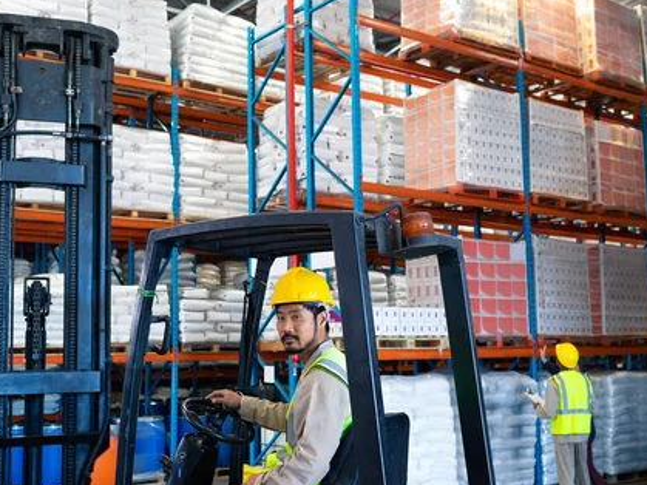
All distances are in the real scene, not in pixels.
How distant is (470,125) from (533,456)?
3.57 meters

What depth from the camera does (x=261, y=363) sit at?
9.05 meters

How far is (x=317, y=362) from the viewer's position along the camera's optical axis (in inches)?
110

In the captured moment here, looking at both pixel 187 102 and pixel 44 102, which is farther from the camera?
pixel 187 102

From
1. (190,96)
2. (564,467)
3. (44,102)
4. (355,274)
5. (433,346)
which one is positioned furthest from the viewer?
(190,96)

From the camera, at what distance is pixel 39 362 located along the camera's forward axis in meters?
3.67

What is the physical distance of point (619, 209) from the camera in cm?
1064

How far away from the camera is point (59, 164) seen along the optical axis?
3655 millimetres

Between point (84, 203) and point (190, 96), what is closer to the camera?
point (84, 203)

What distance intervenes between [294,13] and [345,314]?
267 inches

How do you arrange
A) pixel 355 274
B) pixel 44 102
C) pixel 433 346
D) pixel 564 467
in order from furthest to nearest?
pixel 433 346
pixel 564 467
pixel 44 102
pixel 355 274

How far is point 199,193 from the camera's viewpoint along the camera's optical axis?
10.6 metres

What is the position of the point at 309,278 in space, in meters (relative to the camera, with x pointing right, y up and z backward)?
(-0.05, -0.12, -2.98)

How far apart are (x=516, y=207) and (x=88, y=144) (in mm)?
6568

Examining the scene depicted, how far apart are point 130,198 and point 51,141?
1.24 metres

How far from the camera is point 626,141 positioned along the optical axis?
425 inches

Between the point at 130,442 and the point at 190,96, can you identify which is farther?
the point at 190,96

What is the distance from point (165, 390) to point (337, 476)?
10166 millimetres

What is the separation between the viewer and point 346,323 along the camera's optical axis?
2579 millimetres

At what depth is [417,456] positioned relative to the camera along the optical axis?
26.9ft

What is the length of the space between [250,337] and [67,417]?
0.85 metres

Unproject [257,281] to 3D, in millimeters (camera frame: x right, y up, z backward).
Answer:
(-267, -158, -3501)

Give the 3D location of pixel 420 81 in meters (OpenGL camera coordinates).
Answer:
(1.15, 1.90, -10.38)
